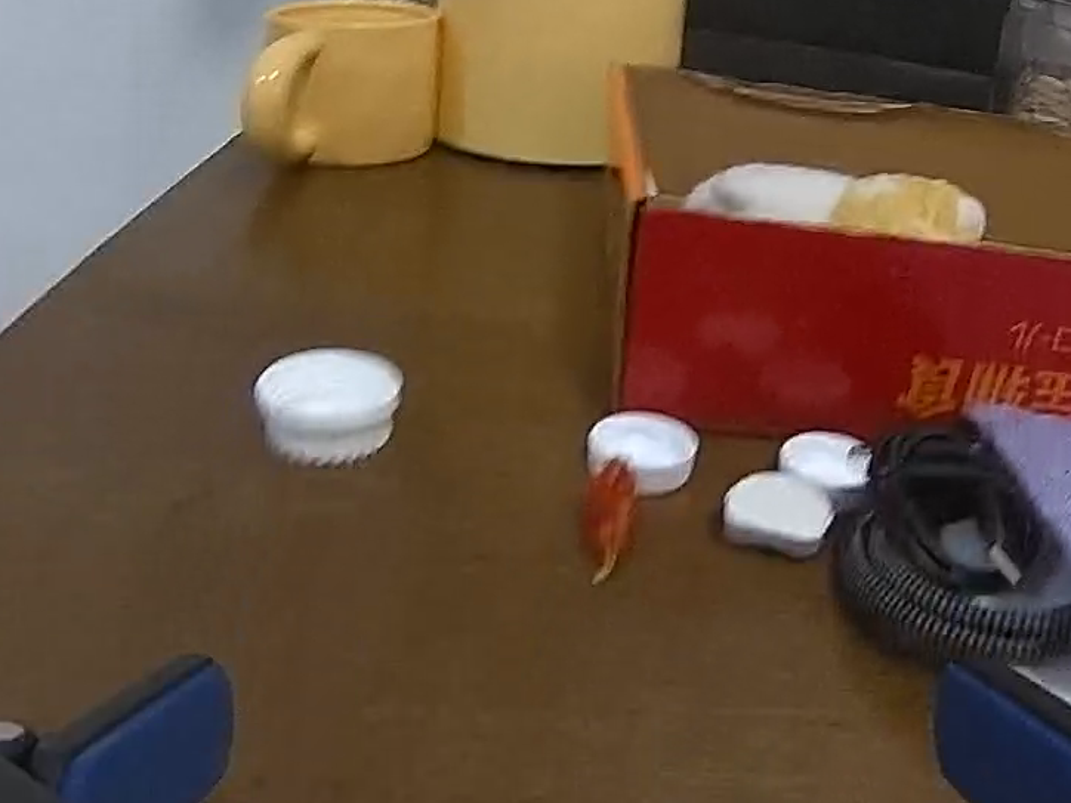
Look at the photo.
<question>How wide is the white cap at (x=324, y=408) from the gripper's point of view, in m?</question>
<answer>0.039 m</answer>
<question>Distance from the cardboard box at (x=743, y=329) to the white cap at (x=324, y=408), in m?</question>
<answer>0.120 m</answer>
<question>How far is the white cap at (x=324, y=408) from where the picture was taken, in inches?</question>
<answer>11.7 in</answer>
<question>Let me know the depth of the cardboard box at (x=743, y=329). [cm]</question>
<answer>31.5 cm</answer>
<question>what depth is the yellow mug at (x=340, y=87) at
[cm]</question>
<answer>53.7 cm</answer>
